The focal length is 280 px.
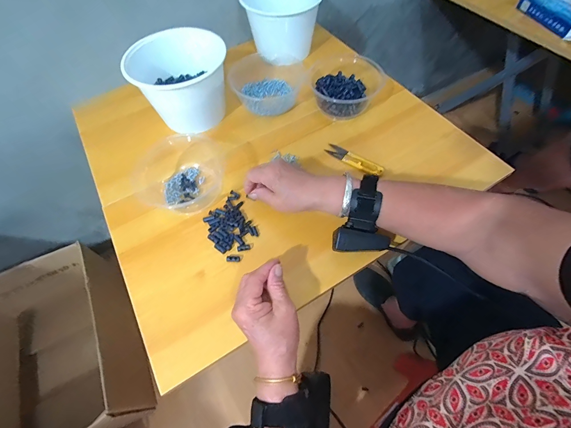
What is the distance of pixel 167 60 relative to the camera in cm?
50.9

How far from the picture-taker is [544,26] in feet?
1.830

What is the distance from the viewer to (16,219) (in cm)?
67.4

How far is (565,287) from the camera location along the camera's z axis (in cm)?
22.3

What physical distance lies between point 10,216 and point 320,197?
29.40 inches

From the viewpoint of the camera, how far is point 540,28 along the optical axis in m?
0.561

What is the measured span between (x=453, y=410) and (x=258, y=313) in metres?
0.182

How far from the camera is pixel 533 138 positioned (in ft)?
3.183

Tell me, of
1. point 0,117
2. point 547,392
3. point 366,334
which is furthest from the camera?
point 366,334

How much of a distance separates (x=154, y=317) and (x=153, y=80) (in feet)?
1.354

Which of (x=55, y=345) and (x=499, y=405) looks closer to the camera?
(x=499, y=405)

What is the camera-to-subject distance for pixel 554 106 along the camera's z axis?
3.012 ft

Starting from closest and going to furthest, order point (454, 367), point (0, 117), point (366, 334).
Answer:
point (454, 367), point (0, 117), point (366, 334)

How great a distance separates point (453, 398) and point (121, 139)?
587 millimetres

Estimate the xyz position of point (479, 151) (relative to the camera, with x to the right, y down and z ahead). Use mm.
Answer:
(310, -100, 453)

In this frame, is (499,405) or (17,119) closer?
(499,405)

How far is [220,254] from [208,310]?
7.5 centimetres

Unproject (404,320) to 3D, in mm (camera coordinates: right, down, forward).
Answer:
(286, 257, 681)

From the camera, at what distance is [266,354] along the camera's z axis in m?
0.289

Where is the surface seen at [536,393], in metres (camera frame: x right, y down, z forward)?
(0.172, 0.123, 0.194)

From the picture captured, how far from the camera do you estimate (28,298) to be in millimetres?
738

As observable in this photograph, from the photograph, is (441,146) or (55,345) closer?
(441,146)

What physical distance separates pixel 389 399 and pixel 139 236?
0.671m
